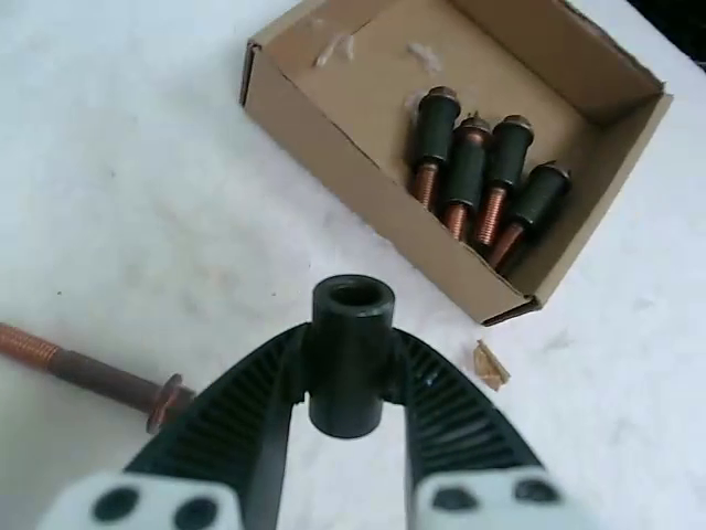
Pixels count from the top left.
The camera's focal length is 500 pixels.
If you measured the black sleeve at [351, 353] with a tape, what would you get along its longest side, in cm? 4.3cm
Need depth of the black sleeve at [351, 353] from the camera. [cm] 11.8cm
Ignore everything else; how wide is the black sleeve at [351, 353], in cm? 1.9cm
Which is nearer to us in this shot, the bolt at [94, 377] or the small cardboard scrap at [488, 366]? the bolt
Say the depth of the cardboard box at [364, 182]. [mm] 224mm
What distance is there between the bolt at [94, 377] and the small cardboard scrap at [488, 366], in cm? 16.0cm
